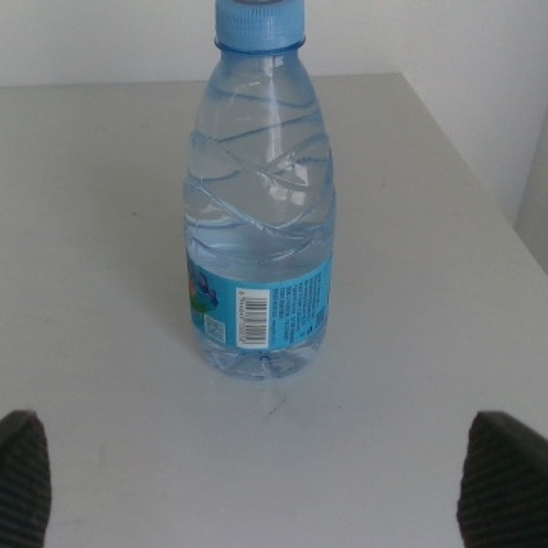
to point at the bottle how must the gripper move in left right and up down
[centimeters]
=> right by 0.7 and up by 1.9
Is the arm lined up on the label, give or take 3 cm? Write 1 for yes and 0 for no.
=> 0
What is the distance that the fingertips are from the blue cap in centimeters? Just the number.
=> 16.1
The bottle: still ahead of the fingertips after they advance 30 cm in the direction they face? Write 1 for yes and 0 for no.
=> 0
